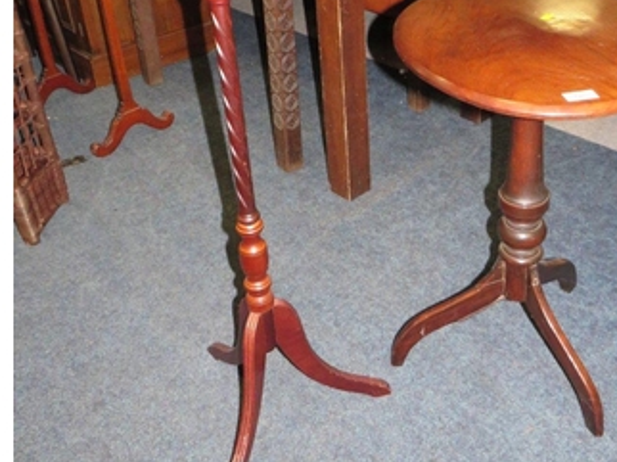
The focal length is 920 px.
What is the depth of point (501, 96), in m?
1.228
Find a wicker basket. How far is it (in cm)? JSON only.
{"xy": [33, 150], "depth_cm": 193.2}
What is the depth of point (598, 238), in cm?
188.6
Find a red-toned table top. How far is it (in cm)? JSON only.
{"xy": [535, 46], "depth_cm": 132.5}
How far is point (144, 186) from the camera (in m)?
2.095
